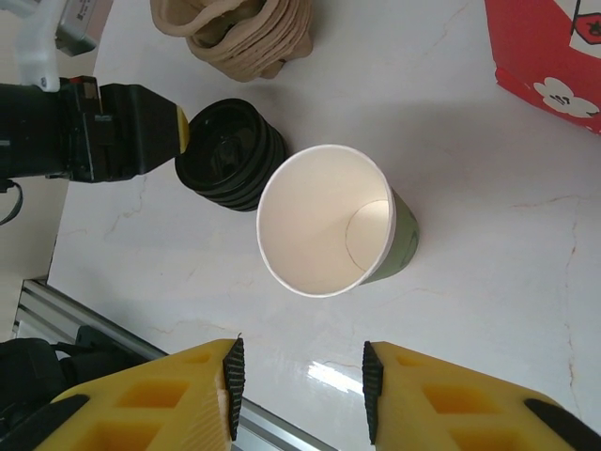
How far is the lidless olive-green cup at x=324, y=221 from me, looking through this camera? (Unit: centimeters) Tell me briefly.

Looking through the camera, the lidless olive-green cup at x=324, y=221 is about 28.8 cm away.

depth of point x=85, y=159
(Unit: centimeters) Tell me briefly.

In this image, the depth of point x=85, y=159 is roughly 22.9 cm.

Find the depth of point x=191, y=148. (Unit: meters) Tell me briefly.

From the lens, point x=191, y=148 is about 0.335 m away.

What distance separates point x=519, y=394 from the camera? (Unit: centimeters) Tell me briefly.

Point x=519, y=394 has a depth from the camera of 6.5 cm.

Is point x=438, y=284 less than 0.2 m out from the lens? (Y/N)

N

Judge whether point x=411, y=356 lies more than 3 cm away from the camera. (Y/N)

Y

